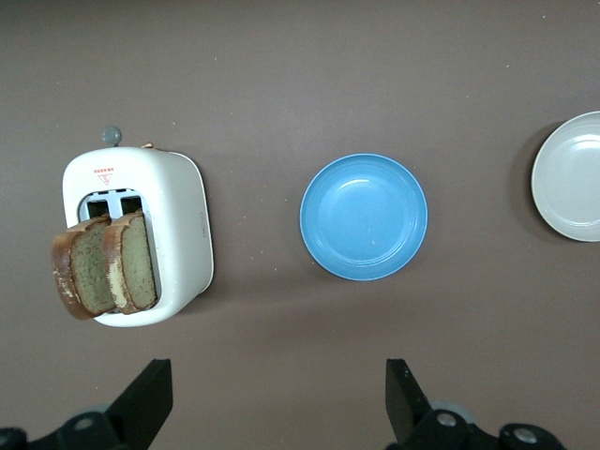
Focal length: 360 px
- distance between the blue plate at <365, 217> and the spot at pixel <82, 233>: 38.8 centimetres.
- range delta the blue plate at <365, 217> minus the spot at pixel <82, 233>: 19.3 centimetres.
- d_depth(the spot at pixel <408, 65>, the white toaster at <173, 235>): 11.2 centimetres.
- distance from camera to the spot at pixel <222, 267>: 60.3 centimetres.
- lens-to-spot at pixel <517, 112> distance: 56.3 centimetres.
